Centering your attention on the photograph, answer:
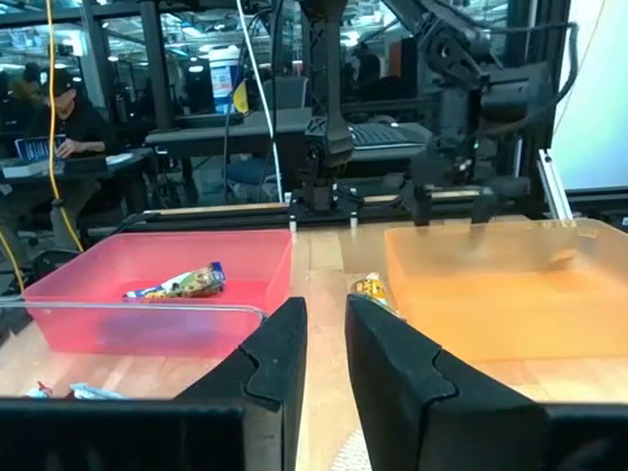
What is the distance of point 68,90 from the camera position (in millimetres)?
1757

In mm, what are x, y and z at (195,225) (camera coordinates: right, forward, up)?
(-219, 770, 18)

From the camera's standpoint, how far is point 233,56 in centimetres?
113.2

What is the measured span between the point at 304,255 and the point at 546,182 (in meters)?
0.39

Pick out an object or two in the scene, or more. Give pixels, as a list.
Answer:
- person (63, 117)

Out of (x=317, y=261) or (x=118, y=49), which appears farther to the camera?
(x=118, y=49)

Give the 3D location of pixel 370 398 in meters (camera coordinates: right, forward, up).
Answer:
(0.011, 0.082, -0.031)

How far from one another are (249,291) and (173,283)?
9.7 centimetres

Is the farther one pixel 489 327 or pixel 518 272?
pixel 518 272

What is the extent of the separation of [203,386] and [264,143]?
3.164 ft

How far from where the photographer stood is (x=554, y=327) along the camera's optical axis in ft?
1.22

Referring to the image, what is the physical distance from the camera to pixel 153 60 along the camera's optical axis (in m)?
0.98

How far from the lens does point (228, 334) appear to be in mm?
393

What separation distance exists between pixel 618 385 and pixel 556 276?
19.6 centimetres

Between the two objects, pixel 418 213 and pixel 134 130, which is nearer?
pixel 418 213

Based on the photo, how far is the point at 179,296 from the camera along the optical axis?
49.3 cm

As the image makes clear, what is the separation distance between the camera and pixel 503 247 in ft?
1.74

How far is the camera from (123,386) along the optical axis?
37.0 centimetres
